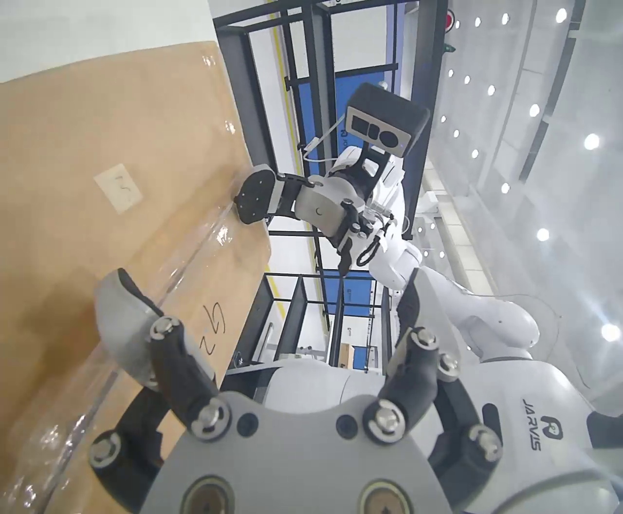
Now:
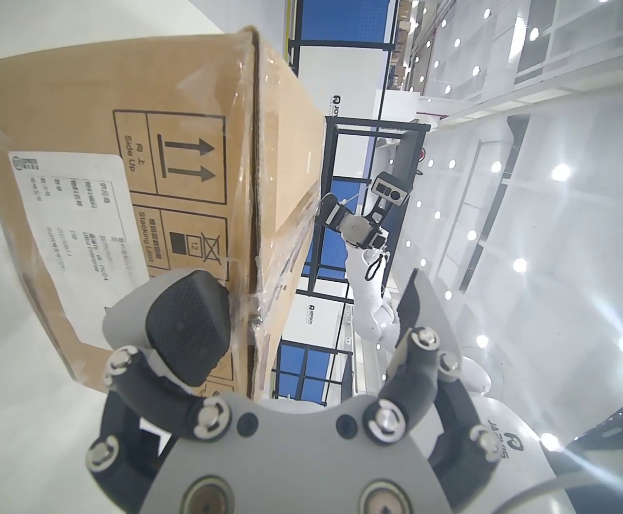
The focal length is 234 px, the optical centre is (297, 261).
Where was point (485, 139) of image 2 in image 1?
out of view
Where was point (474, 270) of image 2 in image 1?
[537, 154]
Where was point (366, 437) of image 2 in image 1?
on the gripper
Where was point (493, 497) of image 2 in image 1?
[514, 491]
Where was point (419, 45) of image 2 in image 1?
out of view
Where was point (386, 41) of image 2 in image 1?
out of view
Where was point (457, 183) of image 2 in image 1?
[512, 42]
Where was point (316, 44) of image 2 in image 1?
out of view
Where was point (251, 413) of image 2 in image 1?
on the gripper
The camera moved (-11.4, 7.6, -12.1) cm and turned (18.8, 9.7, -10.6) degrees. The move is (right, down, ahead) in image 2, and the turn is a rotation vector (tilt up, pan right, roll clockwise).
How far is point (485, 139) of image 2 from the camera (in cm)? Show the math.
Same point in image 1: out of view, so can't triangulate
Estimated depth ≈ 423.6 cm
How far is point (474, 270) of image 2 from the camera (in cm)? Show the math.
Same point in image 1: (537, 154)
Lens distortion: too large to triangulate
Estimated depth ≈ 432.0 cm
